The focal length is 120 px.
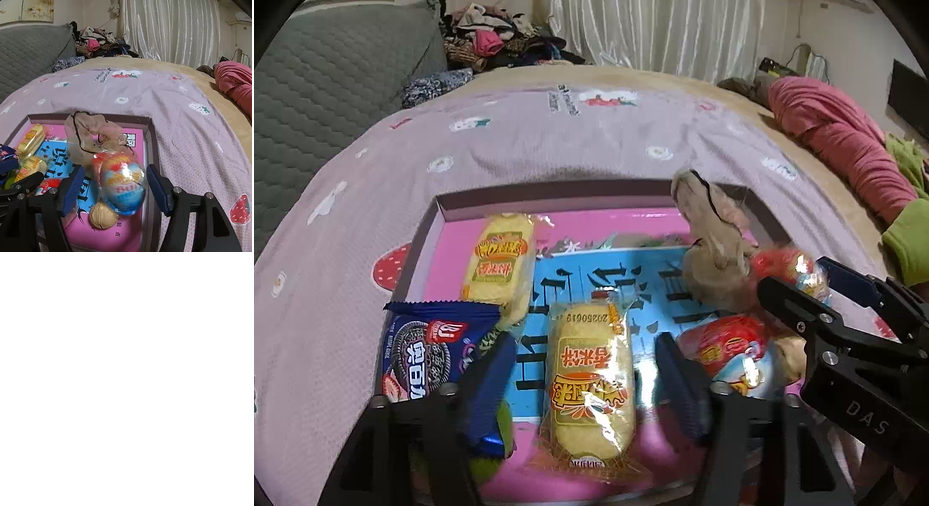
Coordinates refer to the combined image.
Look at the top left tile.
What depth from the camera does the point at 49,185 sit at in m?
0.09

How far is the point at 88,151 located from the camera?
0.415 ft

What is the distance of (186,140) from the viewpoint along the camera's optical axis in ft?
0.70

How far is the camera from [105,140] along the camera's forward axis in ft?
0.52

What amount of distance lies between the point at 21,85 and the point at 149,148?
2.965ft

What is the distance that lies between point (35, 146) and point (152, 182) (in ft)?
0.69

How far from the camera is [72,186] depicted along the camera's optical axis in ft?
0.25

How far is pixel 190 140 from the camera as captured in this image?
214 mm

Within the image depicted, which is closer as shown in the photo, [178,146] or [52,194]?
[52,194]

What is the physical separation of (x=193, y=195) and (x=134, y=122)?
0.575 feet

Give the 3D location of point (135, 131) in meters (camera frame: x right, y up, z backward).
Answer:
(0.019, -0.009, -0.227)

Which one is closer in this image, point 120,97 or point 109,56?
point 120,97

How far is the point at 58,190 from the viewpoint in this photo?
6.4 centimetres

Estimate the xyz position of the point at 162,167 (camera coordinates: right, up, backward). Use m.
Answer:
(0.057, -0.062, -0.169)

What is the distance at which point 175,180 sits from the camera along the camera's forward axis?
0.15m

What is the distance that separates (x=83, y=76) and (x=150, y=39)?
6.438 ft
